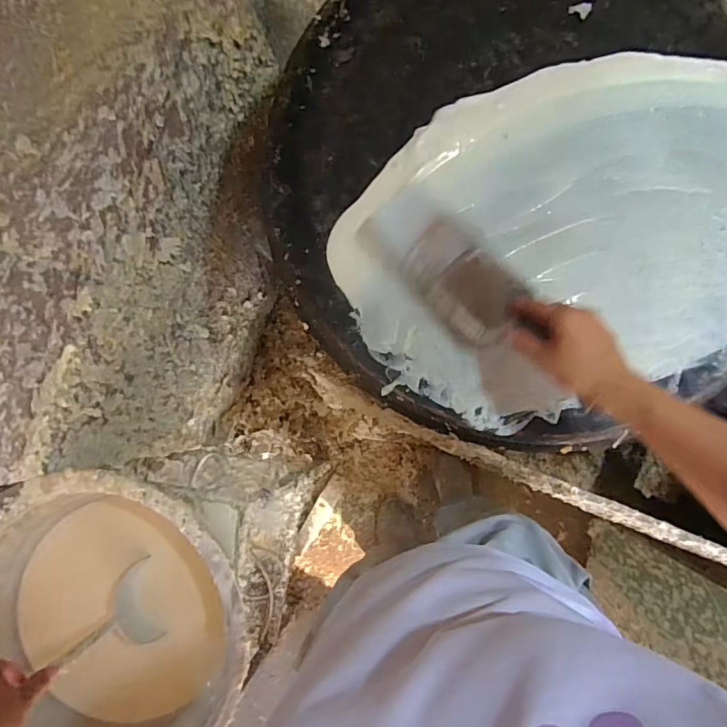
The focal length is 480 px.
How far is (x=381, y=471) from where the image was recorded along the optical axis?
49.48 inches

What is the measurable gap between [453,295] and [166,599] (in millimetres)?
619

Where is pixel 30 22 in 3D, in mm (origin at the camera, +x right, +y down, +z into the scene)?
(-304, -316, 493)

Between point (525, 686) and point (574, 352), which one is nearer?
point (525, 686)

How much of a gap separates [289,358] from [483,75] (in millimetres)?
826

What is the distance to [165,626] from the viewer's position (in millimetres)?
725

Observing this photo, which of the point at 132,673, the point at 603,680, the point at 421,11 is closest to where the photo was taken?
the point at 603,680

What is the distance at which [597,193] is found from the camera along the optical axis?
1.718ft

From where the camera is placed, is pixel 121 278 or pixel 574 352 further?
pixel 121 278

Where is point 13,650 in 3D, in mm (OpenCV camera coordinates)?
(-496, 414, 733)

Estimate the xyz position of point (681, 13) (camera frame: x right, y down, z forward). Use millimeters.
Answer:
(365, -397, 533)

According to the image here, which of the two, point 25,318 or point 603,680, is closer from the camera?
point 603,680

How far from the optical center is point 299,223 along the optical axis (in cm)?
57.0

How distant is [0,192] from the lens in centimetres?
51.0

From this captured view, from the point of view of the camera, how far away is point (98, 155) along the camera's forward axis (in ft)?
1.980

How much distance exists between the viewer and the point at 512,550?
498mm

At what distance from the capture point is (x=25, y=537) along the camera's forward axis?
735 millimetres

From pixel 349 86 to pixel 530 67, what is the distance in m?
0.208

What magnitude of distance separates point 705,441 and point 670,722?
0.717 feet

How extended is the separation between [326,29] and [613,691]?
67.6 centimetres

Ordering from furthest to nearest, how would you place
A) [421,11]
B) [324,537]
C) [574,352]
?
[324,537], [421,11], [574,352]

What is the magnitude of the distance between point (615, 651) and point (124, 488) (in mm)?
605

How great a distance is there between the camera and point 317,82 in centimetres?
58.1
